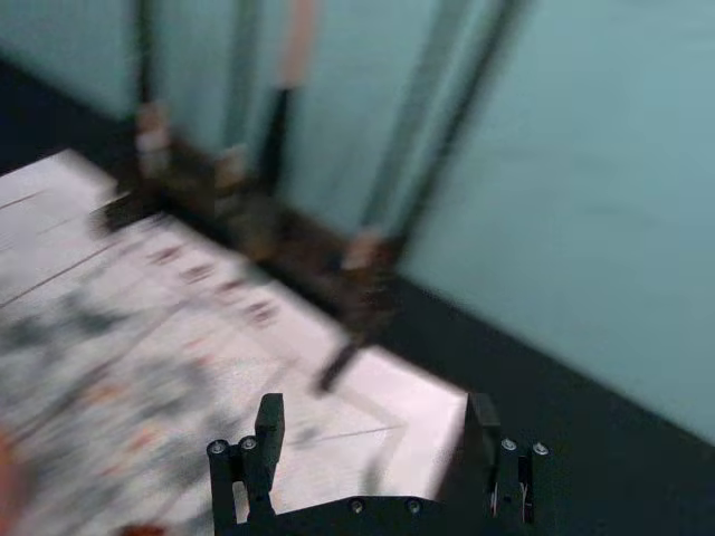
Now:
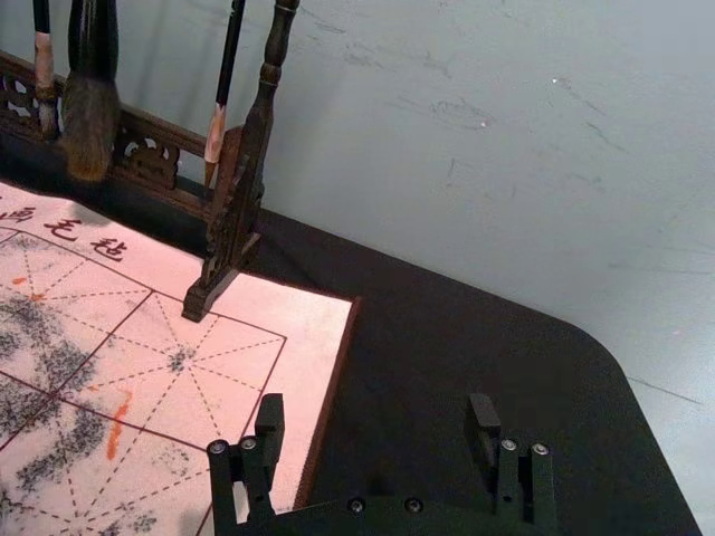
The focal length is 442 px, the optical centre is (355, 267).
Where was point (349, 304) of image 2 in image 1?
[464, 397]
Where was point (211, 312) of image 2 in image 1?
[339, 391]
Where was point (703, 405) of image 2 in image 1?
out of view
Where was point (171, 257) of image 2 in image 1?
[310, 325]
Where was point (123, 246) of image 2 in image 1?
[273, 311]
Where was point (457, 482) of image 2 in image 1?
out of view
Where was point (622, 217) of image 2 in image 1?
out of view
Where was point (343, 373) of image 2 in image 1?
[447, 475]
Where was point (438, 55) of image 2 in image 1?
[599, 160]
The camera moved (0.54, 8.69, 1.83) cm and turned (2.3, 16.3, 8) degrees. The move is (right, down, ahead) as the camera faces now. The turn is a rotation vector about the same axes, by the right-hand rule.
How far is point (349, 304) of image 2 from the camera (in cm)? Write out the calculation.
In image 1: (464, 397)
Lens distortion: small
With the camera's turn undone = (464, 397) rotated by (-2.3, -16.3, -8) degrees = (355, 404)
Parallax in y = 404 - 304 = 100 px
Pixels from centre = 404 - 267 = 137 px
Depth = (focal length * move down - pixels from centre * move ahead) / parallax = (442 * 8.69 - 137 * 1.83) / 100 = (3840.98 - 250.71) / 100 = 3590.27 / 100 = 35.9 cm
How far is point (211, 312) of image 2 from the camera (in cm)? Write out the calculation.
In image 1: (339, 391)
Lens distortion: small
With the camera's turn undone = (339, 391) rotated by (-2.3, -16.3, -8) degrees = (228, 427)
Parallax in y = 427 - 312 = 115 px
Pixels from centre = 427 - 267 = 160 px
Depth = (focal length * move down - pixels from centre * move ahead) / parallax = (442 * 8.69 - 160 * 1.83) / 115 = (3840.98 - 292.8) / 115 = 3548.18 / 115 = 30.9 cm
